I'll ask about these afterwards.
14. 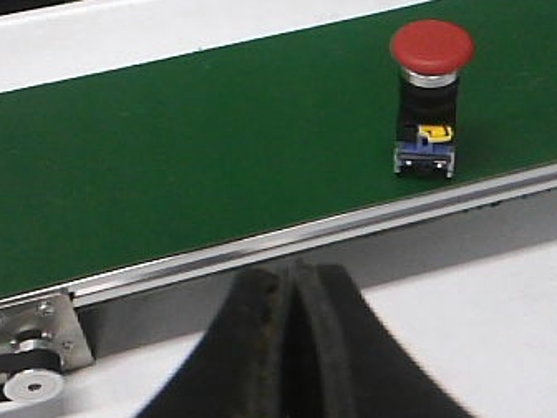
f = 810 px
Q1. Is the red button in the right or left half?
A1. right

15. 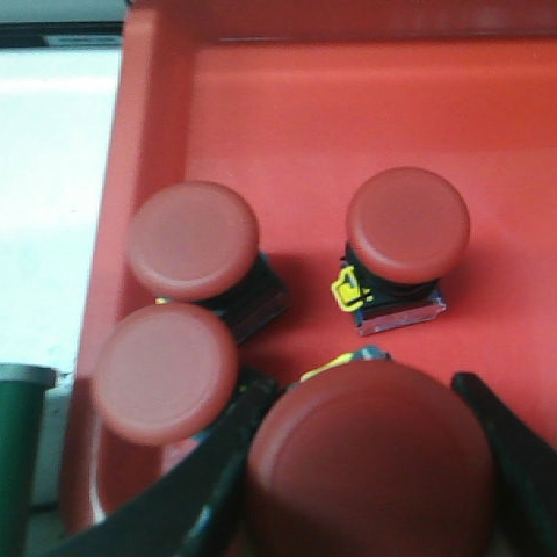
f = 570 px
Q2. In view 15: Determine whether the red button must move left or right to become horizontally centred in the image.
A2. left

